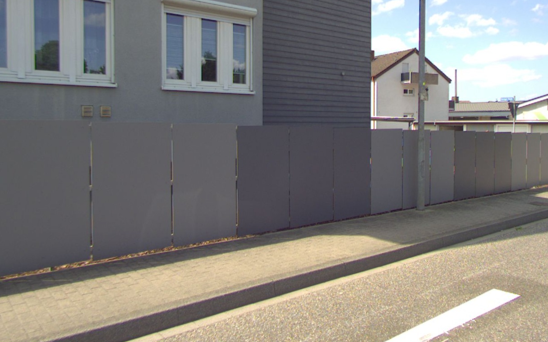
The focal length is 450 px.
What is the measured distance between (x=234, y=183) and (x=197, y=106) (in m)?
2.17

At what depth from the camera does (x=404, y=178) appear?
8.07m

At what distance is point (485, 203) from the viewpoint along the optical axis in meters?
8.97

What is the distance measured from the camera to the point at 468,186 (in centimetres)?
955

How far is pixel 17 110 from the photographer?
5.95 m

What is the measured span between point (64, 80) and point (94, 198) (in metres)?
2.41

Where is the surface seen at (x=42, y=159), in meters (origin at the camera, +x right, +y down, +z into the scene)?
(-2.24, -0.12, 4.43)

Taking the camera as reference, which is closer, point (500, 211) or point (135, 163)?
point (135, 163)

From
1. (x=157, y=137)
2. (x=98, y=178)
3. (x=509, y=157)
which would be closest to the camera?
(x=98, y=178)

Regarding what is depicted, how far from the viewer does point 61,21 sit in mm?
6207

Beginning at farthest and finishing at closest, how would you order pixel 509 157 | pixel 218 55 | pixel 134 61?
pixel 509 157, pixel 218 55, pixel 134 61

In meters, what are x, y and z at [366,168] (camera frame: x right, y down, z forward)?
(1.53, -0.04, 7.40)

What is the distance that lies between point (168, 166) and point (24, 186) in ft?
4.81

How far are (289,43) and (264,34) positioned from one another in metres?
0.70

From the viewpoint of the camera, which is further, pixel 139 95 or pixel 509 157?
pixel 509 157

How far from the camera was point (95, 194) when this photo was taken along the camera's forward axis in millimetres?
4777

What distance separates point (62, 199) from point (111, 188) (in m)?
0.48

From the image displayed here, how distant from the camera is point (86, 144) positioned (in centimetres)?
467

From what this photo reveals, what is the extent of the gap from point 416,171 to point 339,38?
4239 millimetres

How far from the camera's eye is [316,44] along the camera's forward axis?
10.5 meters

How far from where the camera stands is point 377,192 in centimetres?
763

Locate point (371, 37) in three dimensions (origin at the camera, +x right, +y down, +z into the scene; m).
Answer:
(2.63, -3.43, 11.66)

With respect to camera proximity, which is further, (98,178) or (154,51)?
(154,51)
